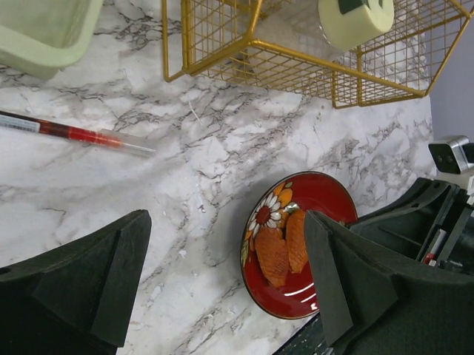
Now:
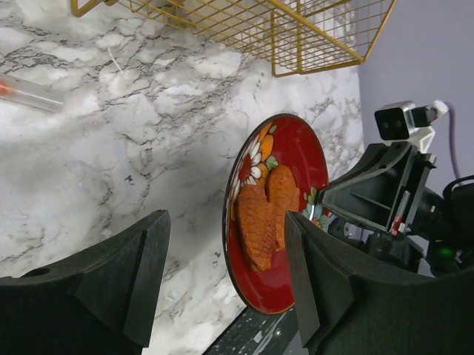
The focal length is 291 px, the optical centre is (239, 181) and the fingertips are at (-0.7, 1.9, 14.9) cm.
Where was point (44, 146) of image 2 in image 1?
[140, 183]
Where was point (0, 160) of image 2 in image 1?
[112, 195]
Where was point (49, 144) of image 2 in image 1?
[144, 181]
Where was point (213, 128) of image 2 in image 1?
[274, 161]
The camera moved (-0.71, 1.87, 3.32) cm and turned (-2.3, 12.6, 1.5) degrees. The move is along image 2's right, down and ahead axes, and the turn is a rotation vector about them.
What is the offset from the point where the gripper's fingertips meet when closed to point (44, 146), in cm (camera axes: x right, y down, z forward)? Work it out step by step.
Match in image 1: (140, 183)
Lens distortion: small
Corrected for the turn = (140, 183) rotated by (2.3, -12.6, -1.5) degrees = (61, 175)
Shift in y = 175 - 146 = 29 px
Pixels from centre = 175 - 181 = -6 px
Depth = (focal length * move down - pixels from centre * move ahead) / shift = (291 * 1.87 - (-6) * 3.32) / 29 = (544.17 - (-19.92)) / 29 = 564.09 / 29 = 19.5 cm
Right of the camera ~ -13.3 cm
Down from the camera ~ -2.4 cm
Offset = (right, down, depth) - fingertips = (-13.3, -2.4, 19.5) - (-0.7, 1.9, 14.9) = (-12.6, -4.3, 4.6) cm
Between the fingers? no
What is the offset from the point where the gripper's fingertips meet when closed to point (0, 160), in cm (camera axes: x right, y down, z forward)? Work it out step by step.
Match in image 1: (112, 195)
Lens distortion: small
Corrected for the turn = (112, 195) rotated by (2.3, -12.6, -1.5) degrees = (27, 189)
Shift in y = 189 - 160 = 29 px
Pixels from centre = 189 - 181 = 8 px
Depth = (focal length * move down - pixels from centre * move ahead) / shift = (291 * 1.87 - 8 * 3.32) / 29 = (544.17 - 26.56) / 29 = 517.61 / 29 = 17.8 cm
Right of the camera ~ -14.8 cm
Down from the camera ~ -1.3 cm
Offset = (right, down, depth) - fingertips = (-14.8, -1.3, 17.8) - (-0.7, 1.9, 14.9) = (-14.1, -3.2, 2.9) cm
Between the fingers? no
